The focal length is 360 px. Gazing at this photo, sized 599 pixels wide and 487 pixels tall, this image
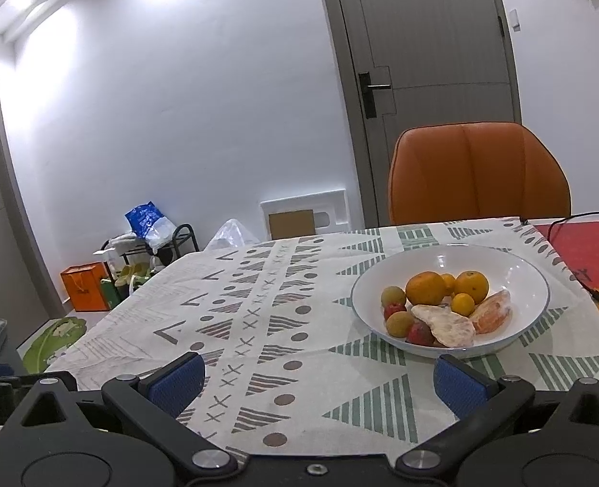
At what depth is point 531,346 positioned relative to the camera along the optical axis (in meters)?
0.272

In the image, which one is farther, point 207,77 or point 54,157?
point 54,157

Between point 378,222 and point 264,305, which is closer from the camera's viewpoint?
point 264,305

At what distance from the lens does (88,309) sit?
2.366m

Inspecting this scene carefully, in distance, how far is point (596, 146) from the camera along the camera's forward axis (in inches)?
34.28

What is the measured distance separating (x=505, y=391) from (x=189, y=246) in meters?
2.145

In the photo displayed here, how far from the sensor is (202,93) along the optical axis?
1.787 m

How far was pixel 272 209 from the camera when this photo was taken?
1.907 m

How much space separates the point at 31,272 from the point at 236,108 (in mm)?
2058

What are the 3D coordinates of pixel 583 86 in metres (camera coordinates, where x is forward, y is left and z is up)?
(0.853, -0.961, 0.569)

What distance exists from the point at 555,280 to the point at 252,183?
67.66 inches

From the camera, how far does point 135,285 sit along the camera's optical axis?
1.849 meters

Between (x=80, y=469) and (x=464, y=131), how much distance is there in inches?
38.16

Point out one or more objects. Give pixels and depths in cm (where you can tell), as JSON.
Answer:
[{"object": "fruits", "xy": [444, 308]}, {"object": "white bowl", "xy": [523, 270], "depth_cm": 33.7}, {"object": "bench", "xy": [259, 337], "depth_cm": 39.2}]

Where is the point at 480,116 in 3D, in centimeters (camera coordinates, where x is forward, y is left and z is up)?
(154.1, -88.3, 64.9)

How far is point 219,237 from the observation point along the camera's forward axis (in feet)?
6.052

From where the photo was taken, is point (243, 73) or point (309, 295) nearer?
point (309, 295)

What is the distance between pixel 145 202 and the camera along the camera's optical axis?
2.099 m
